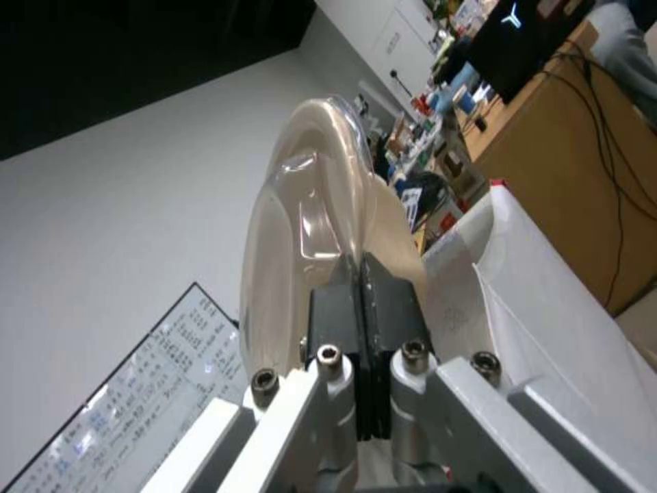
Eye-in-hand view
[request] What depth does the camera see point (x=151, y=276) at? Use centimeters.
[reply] 276.5 cm
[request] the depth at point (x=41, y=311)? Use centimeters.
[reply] 222.9 cm
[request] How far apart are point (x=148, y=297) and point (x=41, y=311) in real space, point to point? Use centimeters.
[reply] 65.7 cm
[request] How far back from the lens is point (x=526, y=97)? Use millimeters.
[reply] 1169 mm
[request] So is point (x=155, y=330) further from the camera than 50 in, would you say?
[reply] yes
